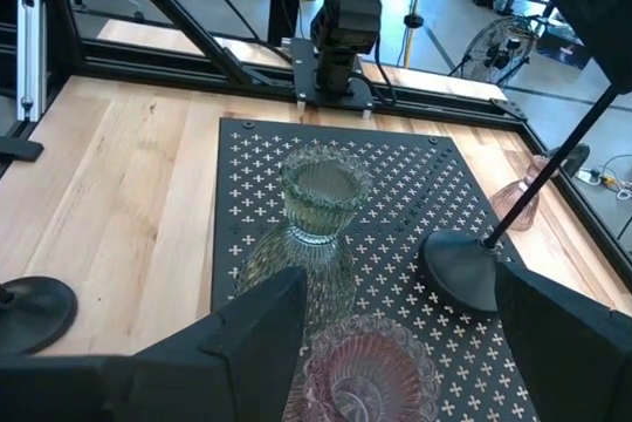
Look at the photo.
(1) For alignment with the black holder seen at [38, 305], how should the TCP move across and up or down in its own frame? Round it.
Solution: Left by 27 cm; down by 11 cm.
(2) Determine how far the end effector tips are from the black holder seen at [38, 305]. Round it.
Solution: 33 cm.
